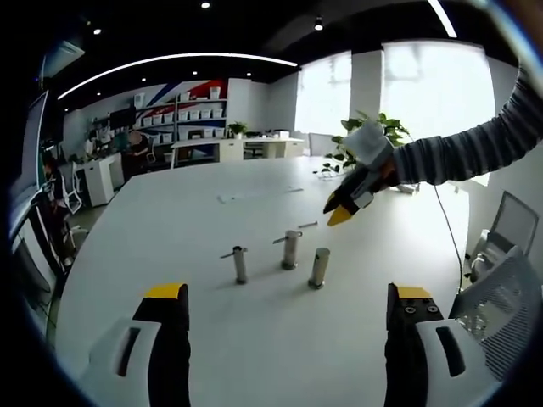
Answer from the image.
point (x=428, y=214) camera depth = 20.6 in
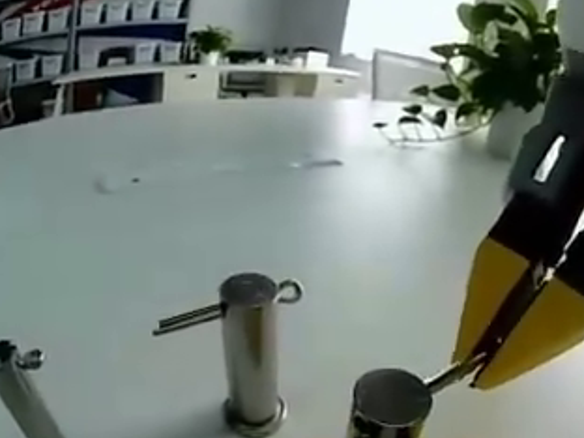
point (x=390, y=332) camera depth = 8.1 in
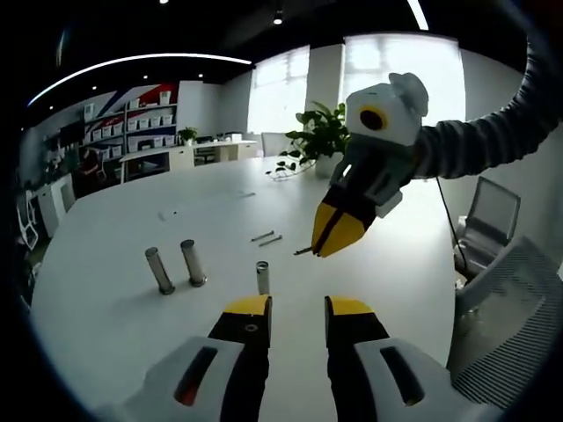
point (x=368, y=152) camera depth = 7.2 in
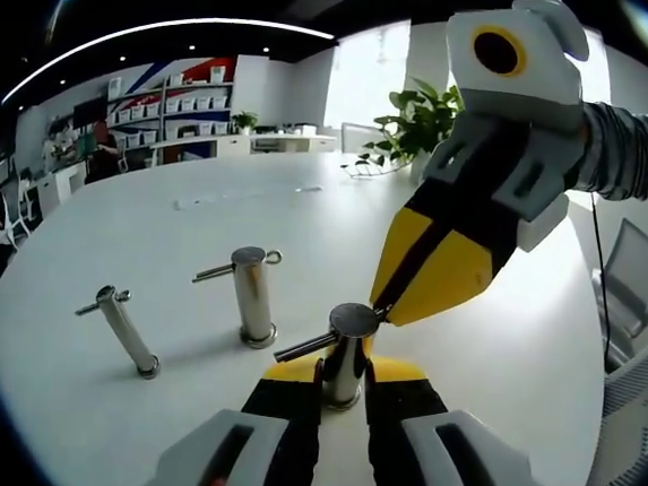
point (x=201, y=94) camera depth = 147.6 in
